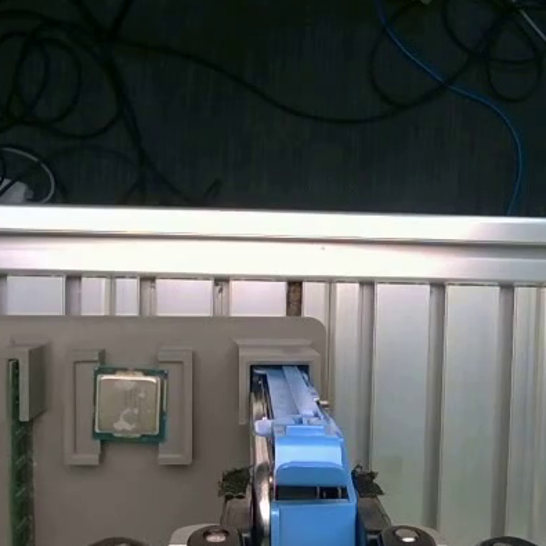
the square processor chip grip opening: 3 centimetres
depth to the square processor chip: 28 centimetres
